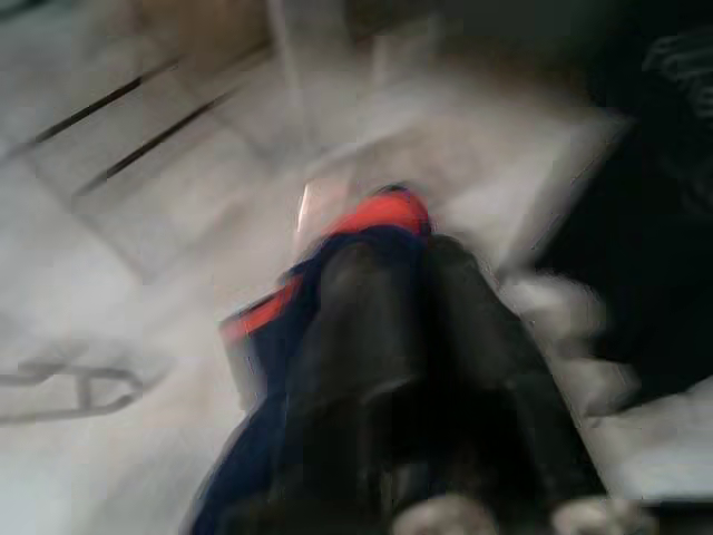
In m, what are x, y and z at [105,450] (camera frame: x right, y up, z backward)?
(-0.442, -0.334, -0.784)

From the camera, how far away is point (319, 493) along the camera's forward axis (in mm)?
60

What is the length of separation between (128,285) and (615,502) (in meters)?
1.07

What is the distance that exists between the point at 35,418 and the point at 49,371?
0.291ft

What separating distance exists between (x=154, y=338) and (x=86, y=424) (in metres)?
0.19

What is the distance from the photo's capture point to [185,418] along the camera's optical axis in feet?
2.66

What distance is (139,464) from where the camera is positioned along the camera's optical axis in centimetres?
77.0

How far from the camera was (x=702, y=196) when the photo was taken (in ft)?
1.33

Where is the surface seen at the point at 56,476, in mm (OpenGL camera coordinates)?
(-515, -370, -764)

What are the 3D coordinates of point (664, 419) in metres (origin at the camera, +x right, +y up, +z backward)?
(0.590, -0.301, -0.843)

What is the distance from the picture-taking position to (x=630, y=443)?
82.0 cm

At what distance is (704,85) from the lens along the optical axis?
1.288ft

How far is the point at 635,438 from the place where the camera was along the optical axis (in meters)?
0.82

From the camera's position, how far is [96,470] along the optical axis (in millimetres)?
767

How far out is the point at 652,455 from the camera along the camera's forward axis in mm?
810

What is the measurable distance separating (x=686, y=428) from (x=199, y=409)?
912 mm
